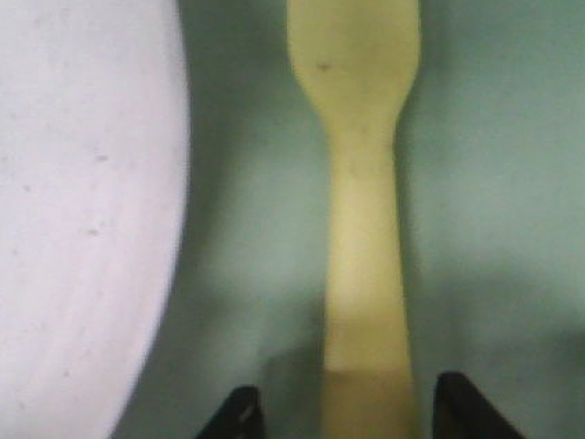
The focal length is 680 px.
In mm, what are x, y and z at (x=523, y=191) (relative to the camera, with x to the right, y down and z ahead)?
(46, -6, 133)

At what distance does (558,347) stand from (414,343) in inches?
1.12

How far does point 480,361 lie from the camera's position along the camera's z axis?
5.13 inches

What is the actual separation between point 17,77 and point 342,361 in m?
0.080

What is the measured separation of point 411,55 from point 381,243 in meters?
0.036

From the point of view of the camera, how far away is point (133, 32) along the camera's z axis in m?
0.120

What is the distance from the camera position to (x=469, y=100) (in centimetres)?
13.4

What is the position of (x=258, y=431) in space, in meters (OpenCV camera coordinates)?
(-0.005, 0.033, 0.104)

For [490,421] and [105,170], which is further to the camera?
[105,170]

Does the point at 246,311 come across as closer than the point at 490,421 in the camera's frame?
No

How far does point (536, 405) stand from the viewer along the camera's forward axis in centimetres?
13.0

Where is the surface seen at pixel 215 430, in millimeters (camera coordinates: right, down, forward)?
(-11, 30, 96)

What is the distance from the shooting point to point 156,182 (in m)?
0.116

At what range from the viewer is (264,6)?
135 mm

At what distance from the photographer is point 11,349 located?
0.128 meters

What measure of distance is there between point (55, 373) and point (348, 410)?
0.051 meters

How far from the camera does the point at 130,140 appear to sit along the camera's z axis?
123 mm

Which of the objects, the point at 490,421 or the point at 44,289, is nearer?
the point at 490,421

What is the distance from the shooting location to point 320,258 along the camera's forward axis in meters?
0.132

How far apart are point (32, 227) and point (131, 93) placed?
32 millimetres

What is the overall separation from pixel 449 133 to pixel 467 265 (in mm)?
26
